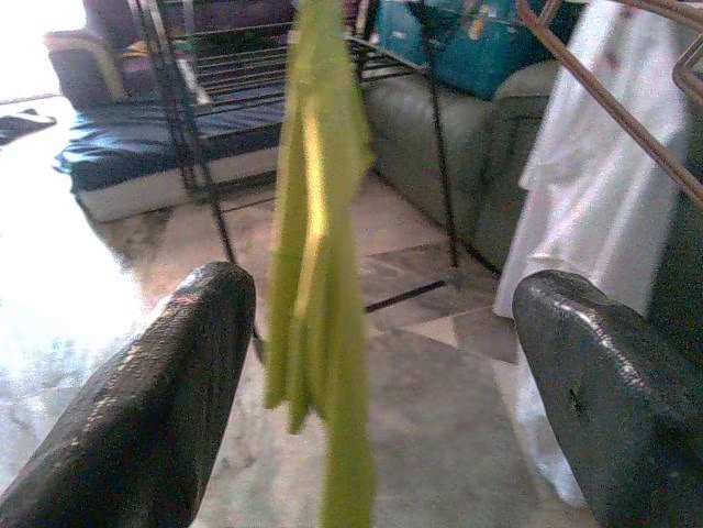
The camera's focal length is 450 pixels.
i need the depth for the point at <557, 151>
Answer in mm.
Roughly 661 mm.
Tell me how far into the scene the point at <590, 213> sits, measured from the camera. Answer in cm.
I'd estimate 55.9 cm.
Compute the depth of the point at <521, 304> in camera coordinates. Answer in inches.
Estimated at 3.8 in.
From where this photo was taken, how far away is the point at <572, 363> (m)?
The depth is 0.075 m.
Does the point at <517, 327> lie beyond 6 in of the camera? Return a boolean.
false
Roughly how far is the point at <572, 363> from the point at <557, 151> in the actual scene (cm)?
The distance is about 66.6 cm.
